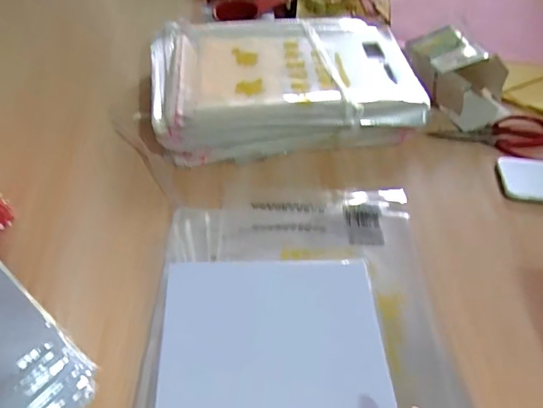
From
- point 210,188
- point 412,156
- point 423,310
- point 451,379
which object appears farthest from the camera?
point 412,156

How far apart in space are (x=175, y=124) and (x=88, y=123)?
0.154 m

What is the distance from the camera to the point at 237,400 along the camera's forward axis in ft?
1.359

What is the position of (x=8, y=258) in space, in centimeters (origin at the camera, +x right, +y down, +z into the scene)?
(-28.3, 5.8, 50.5)

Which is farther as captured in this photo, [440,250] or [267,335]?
[440,250]

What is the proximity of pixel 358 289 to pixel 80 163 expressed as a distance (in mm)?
383

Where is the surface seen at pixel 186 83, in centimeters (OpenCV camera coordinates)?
(-11.7, -16.6, 64.9)

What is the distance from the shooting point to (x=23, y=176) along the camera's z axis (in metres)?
0.574

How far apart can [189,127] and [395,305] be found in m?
0.326

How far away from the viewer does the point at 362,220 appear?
22.19 inches

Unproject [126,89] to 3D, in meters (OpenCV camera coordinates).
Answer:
(-0.228, -0.180, 0.738)

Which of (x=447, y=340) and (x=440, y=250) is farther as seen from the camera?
(x=440, y=250)

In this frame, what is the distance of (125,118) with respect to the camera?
26.86 inches

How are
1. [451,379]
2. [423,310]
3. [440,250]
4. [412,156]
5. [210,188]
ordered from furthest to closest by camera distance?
1. [412,156]
2. [210,188]
3. [440,250]
4. [423,310]
5. [451,379]

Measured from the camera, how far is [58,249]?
1.710 feet

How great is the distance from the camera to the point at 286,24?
0.769 meters

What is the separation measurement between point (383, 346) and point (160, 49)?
0.529 metres

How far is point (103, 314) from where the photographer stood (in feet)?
1.533

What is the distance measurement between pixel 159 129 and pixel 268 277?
9.41 inches

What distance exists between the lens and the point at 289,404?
1.355ft

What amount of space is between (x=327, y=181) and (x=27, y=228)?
36.2 centimetres

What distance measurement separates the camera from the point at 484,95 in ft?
2.393

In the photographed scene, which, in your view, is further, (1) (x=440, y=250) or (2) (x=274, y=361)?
(1) (x=440, y=250)
